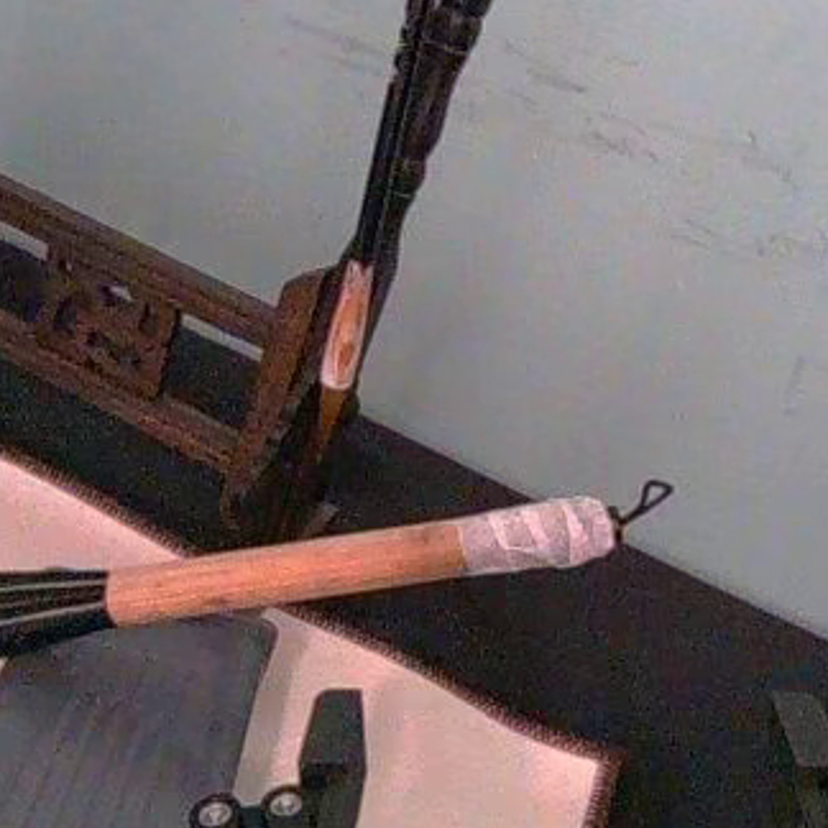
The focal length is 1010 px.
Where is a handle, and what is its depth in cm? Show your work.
Location: (558, 532)
Edges: (109, 593), (613, 526)
Apparent span = √((613 - 109)² + (593 - 526)²) = 508 px
True span ≈ 11.5 cm
Distance from the camera = focal length × true span / apparent span = 1010 × 11.5 / 508 = 22.9 cm
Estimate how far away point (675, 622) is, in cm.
43.0
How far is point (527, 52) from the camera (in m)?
0.415
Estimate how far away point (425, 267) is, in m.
0.461
